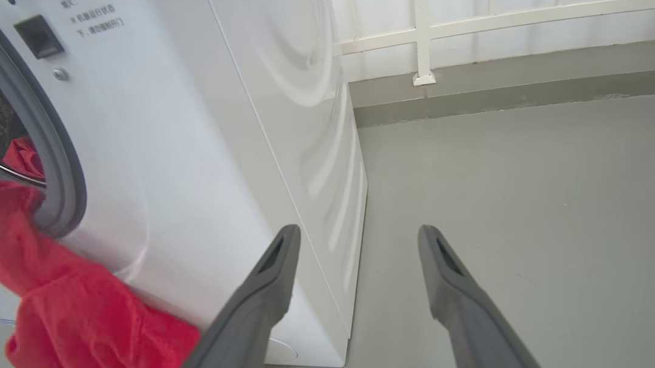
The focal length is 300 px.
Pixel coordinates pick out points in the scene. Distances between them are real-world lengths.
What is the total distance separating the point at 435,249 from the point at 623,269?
54.2 cm

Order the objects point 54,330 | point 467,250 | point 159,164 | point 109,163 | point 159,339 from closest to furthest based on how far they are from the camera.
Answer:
point 159,164, point 109,163, point 54,330, point 159,339, point 467,250

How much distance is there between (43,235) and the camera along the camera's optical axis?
299 millimetres

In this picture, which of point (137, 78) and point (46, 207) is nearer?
point (137, 78)

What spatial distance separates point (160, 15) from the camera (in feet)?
0.480

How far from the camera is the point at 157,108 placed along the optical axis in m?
0.174

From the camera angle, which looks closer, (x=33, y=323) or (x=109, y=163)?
(x=109, y=163)

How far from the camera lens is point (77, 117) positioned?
21.3 cm

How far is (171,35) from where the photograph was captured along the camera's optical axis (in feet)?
0.499

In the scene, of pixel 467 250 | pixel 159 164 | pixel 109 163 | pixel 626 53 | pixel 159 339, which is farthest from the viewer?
pixel 626 53

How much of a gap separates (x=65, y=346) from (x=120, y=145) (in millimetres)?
206

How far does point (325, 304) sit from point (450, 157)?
1.762ft

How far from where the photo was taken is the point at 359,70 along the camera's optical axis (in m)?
1.039

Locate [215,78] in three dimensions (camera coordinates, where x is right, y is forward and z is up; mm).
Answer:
(-66, 182, 63)

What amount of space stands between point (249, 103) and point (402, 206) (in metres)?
0.489

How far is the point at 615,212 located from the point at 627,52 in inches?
26.49

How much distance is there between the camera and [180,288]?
0.309 metres

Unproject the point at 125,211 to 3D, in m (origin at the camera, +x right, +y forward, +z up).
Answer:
(-0.177, 0.271, -0.024)

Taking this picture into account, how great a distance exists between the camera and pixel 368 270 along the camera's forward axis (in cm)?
53.7

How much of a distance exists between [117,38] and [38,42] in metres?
0.074

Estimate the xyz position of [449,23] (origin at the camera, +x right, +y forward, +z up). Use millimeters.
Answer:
(351, 827, 461)

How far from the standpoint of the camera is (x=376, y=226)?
613 millimetres

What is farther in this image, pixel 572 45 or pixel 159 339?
pixel 572 45
